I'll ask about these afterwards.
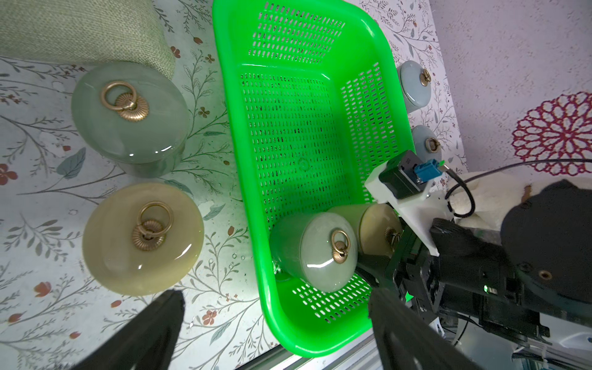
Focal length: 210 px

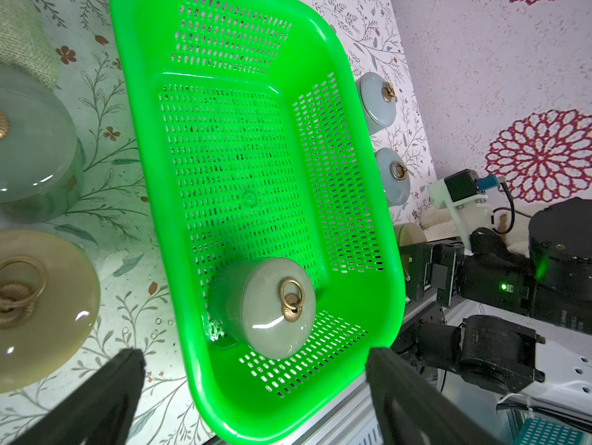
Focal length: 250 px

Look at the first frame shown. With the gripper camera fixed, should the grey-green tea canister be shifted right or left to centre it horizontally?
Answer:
right
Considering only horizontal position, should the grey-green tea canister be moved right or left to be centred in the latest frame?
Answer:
right
